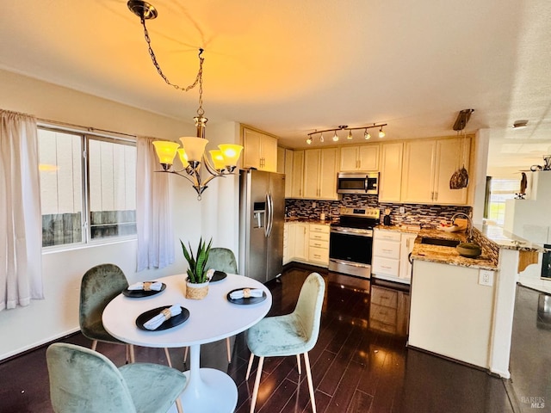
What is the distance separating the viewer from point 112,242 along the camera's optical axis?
2834 mm

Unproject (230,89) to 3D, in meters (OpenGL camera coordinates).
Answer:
(-0.42, 1.10, -2.35)

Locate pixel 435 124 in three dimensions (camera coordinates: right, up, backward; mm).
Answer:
(2093, 1078, -3283)

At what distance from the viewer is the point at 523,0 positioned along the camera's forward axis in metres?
1.16

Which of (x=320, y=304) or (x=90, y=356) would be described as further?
(x=320, y=304)

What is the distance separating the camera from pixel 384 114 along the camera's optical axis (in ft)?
9.69

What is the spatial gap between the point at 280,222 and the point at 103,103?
2.78 metres

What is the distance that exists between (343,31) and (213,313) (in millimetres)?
1848

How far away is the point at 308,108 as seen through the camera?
9.24ft

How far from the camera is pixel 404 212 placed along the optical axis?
4.53 meters

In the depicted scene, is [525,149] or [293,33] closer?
[293,33]

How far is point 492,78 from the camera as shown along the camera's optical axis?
1942 mm

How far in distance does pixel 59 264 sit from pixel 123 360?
44.0 inches

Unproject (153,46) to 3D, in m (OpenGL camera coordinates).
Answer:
(-0.80, 1.06, -1.65)

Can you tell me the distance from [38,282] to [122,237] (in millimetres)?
863

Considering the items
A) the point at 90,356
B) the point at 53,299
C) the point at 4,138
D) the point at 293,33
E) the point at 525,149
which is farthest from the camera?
the point at 525,149

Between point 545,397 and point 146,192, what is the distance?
4.04 m

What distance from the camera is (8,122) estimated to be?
202 centimetres

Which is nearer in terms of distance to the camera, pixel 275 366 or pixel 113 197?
pixel 275 366

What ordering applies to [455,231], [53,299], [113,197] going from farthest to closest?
1. [455,231]
2. [113,197]
3. [53,299]

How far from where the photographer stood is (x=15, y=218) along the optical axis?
2.09 meters

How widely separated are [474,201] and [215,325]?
3692mm

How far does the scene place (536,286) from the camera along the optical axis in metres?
4.02
